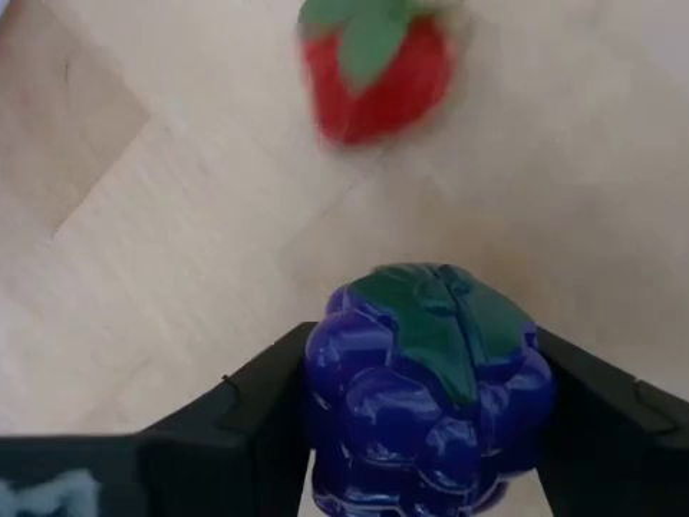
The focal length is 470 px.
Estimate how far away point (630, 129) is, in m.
0.108
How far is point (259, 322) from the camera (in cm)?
12.8
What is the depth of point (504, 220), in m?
0.116
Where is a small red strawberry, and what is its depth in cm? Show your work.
Location: (373, 40)
Edges: (311, 76), (449, 50)
Size in pixels = √((449 - 311)² + (76 - 50)²) = 140 px
Actual size ≈ 3.0 cm
Depth = focal length × actual size / size in pixels = 470 × 3.0 / 140 = 10.1 cm
